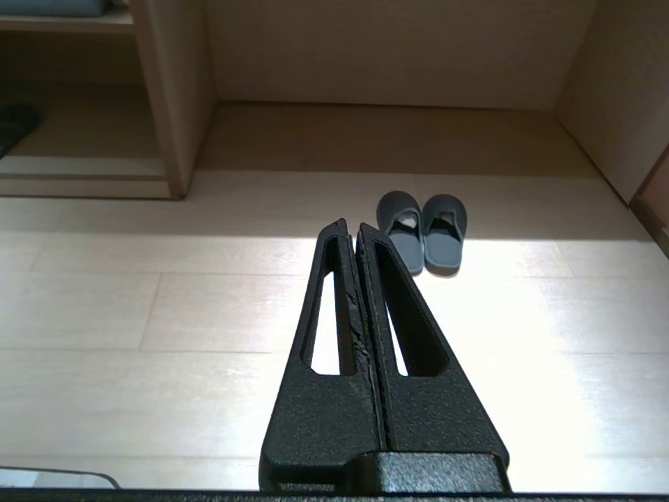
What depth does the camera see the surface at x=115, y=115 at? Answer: 1268 millimetres
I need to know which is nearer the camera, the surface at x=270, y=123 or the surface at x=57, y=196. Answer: the surface at x=57, y=196
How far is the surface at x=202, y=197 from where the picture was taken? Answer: 1150 millimetres
